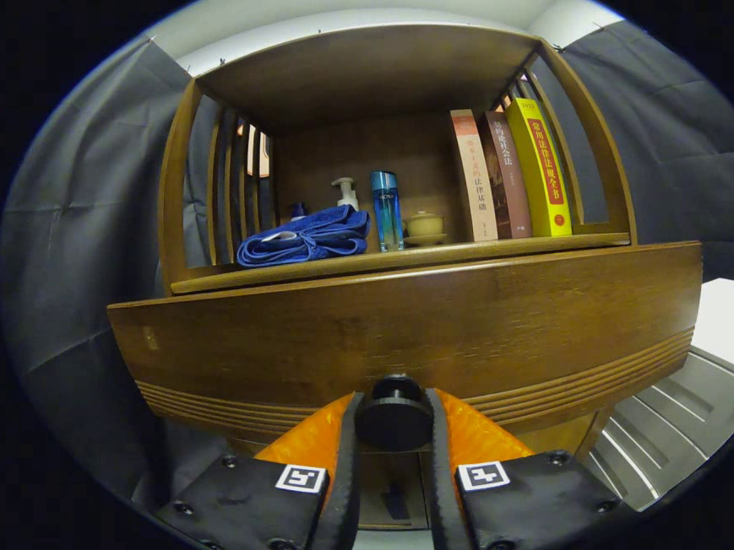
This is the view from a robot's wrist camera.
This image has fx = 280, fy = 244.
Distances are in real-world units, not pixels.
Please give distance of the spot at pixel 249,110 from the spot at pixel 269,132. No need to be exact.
The Euclidean distance from the spot at pixel 249,110 to the spot at pixel 269,132 measures 14 centimetres.
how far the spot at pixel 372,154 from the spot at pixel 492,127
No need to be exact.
A string stretched from the spot at pixel 372,154 to the spot at pixel 492,127 would measure 30 centimetres.
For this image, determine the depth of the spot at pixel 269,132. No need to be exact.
From the viewpoint of this photo, the spot at pixel 269,132 is 59 centimetres away.
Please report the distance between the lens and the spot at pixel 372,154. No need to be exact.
The depth of the spot at pixel 372,154 is 62 centimetres.
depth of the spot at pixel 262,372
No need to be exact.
The distance from the camera to the spot at pixel 262,372 is 19 centimetres.
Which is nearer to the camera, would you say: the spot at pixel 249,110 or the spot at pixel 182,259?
In the depth comparison of the spot at pixel 249,110 and the spot at pixel 182,259, the closer one is the spot at pixel 182,259.
